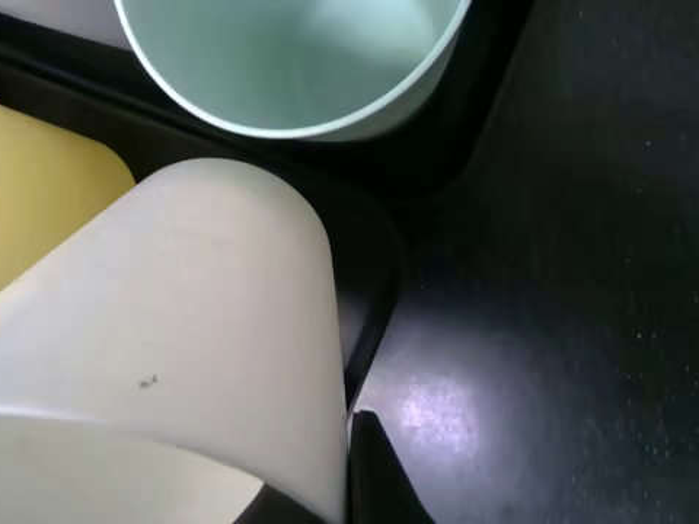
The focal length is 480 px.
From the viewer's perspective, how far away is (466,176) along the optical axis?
6.71 inches

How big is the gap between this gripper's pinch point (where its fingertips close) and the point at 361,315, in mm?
85

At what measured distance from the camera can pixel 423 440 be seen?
0.18 metres

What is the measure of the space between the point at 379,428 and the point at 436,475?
11.3 cm

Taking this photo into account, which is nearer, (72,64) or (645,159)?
(645,159)

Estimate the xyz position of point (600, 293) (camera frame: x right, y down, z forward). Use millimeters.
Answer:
(88, 11, 169)

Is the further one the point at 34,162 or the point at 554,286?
the point at 554,286

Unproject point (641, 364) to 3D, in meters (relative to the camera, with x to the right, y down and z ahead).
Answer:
(0.102, 0.036, 0.169)

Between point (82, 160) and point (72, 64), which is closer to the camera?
point (82, 160)

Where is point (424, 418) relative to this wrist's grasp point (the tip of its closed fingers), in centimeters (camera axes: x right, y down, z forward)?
(3.1, 2.9, 8.5)

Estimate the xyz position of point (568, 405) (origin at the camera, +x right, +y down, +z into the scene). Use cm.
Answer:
(8.0, 5.2, 17.5)

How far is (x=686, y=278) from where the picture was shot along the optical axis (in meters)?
0.16

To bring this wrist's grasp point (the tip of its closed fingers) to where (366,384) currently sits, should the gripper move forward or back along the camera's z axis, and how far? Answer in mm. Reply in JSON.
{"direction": "forward", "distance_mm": 88}

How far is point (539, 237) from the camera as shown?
0.556ft

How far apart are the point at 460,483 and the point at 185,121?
17.9 centimetres

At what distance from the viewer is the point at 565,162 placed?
16.5 centimetres

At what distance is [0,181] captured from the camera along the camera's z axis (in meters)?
0.12

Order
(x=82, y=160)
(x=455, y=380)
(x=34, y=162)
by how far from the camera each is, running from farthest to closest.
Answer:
1. (x=455, y=380)
2. (x=82, y=160)
3. (x=34, y=162)

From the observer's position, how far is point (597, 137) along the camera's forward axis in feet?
0.53

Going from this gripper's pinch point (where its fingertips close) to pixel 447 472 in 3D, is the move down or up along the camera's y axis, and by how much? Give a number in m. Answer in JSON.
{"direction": "down", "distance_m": 0.050}

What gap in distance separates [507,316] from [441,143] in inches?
2.64

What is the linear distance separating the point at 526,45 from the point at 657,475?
15.9cm

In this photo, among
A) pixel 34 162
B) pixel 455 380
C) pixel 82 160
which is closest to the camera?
pixel 34 162

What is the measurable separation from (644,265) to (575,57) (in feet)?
0.24

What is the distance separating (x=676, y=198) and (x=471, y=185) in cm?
6.7

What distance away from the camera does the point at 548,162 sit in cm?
16.6

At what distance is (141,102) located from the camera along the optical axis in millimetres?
190
